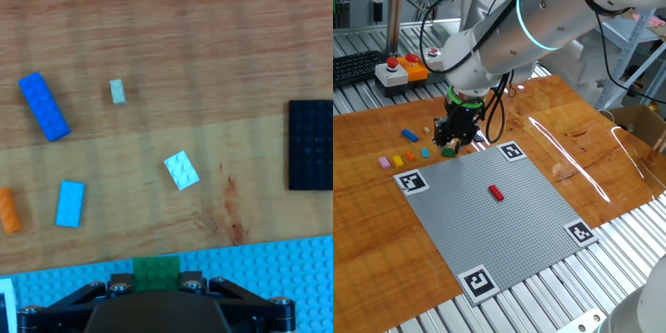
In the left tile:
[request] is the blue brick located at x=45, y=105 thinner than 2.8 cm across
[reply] yes
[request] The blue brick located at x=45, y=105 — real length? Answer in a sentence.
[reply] The longest measurement of the blue brick located at x=45, y=105 is around 4.8 cm.
